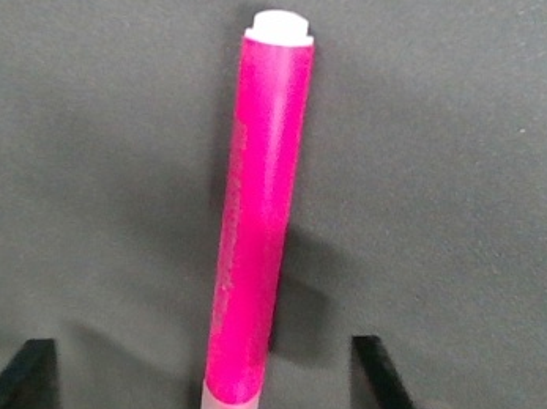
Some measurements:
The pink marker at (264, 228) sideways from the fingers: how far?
Maybe 15 mm to the right.
